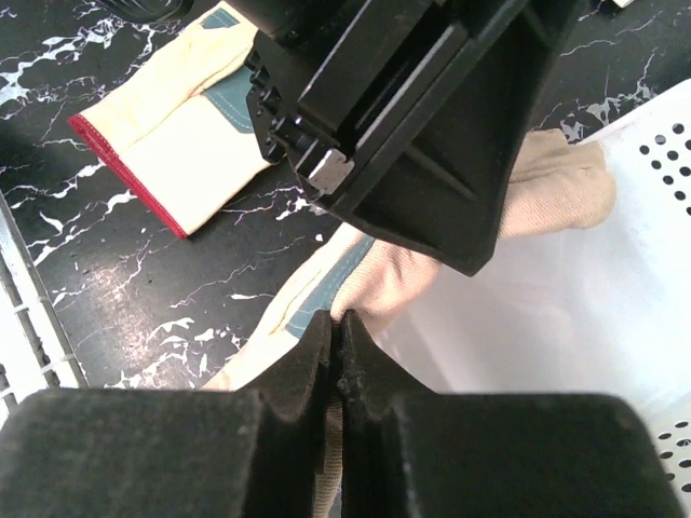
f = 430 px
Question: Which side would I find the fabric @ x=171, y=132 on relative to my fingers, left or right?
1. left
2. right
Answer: 1

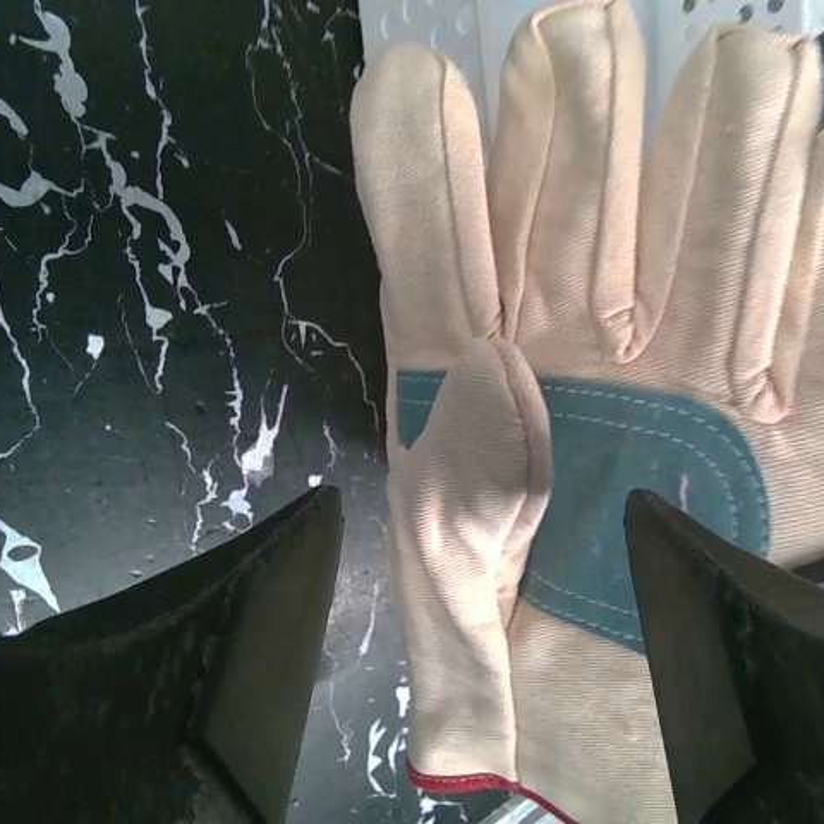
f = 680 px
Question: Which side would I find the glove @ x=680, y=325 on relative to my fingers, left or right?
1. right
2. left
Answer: 1

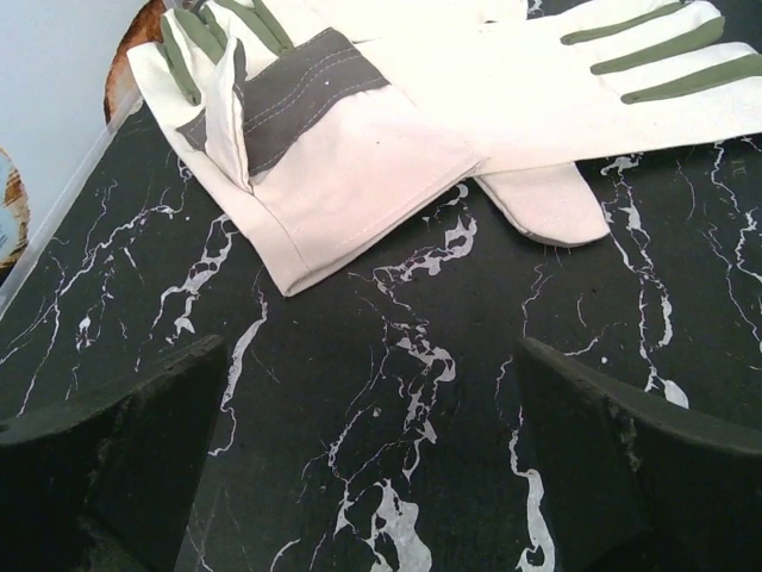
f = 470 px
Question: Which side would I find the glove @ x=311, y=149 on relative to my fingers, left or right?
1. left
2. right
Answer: 1

